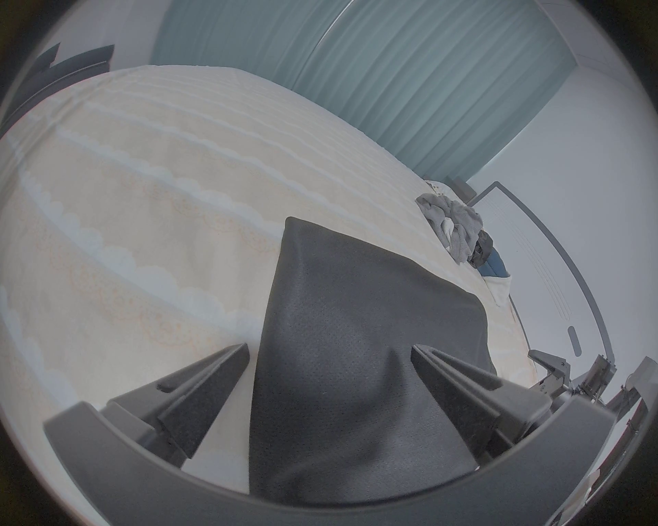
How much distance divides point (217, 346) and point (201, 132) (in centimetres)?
23.6

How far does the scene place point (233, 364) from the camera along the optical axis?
0.227ft

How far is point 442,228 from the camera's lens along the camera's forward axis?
41.9 cm

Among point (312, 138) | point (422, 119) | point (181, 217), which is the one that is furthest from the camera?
point (422, 119)

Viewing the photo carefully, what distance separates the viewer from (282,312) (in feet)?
0.332

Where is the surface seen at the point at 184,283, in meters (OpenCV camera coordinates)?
(-0.078, 0.011, 0.081)

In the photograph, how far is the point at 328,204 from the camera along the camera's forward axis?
20.0 cm

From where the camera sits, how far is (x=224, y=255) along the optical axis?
0.104 metres

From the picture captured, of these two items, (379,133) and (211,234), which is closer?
(211,234)

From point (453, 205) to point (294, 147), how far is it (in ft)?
1.562

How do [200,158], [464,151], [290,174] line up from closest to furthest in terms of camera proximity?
[200,158], [290,174], [464,151]

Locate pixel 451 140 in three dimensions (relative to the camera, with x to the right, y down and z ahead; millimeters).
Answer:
(1053, -1040, 1132)

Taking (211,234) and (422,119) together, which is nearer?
(211,234)

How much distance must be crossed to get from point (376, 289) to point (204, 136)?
0.253 m

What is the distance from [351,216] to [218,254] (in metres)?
0.158

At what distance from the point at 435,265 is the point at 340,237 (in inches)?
8.75

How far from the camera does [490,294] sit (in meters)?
0.497

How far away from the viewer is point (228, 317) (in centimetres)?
8.6

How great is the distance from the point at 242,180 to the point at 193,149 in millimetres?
71

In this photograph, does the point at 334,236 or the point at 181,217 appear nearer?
the point at 181,217

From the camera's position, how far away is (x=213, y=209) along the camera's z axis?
11.6 cm

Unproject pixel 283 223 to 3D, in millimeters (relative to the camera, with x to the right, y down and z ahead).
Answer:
(-37, -33, 146)

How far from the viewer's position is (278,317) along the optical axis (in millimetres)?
98
